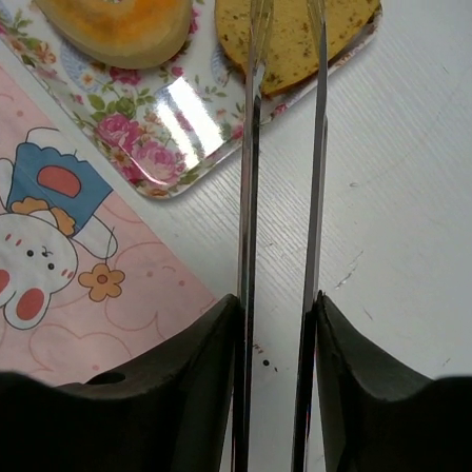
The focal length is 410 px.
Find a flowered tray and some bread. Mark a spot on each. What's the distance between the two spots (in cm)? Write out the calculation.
Flowered tray: at (165, 121), depth ≈ 27.9 cm
Bread: at (131, 34), depth ≈ 23.7 cm
Difference across the image ≈ 3.8 cm
Depth difference = 27.9 − 23.7 = 4.2 cm
Distance = √(difference across the image² + depth difference²) = √(3.8² + 4.2²) = 5.7 cm
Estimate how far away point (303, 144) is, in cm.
29.8
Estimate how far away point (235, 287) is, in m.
0.29
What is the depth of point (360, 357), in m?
0.09
